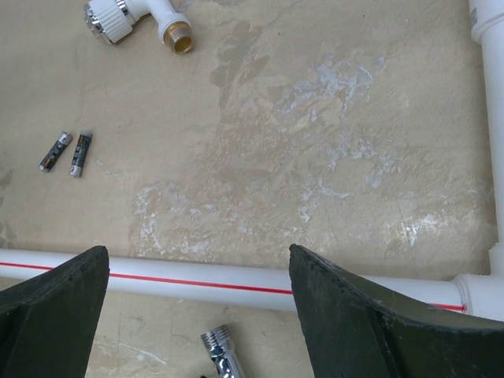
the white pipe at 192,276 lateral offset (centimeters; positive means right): -0.4
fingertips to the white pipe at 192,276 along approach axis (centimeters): 3.3
